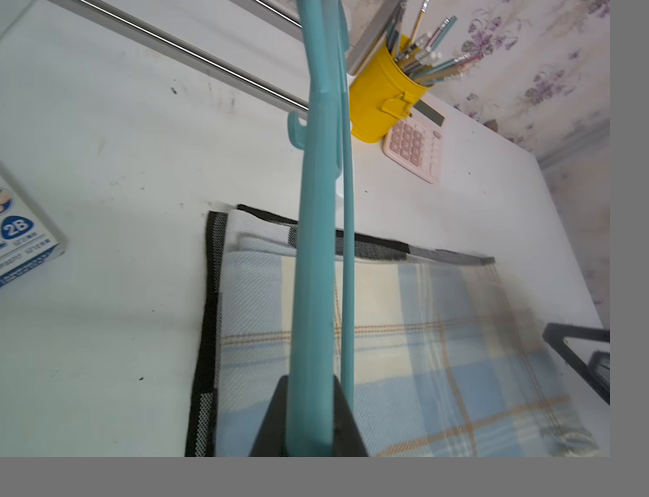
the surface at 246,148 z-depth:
36 cm
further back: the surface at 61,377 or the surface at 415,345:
the surface at 415,345
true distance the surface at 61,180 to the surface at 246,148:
18 cm
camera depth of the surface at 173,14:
38 cm
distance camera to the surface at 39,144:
26 cm
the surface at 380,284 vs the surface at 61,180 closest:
the surface at 61,180
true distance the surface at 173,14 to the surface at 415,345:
48 cm
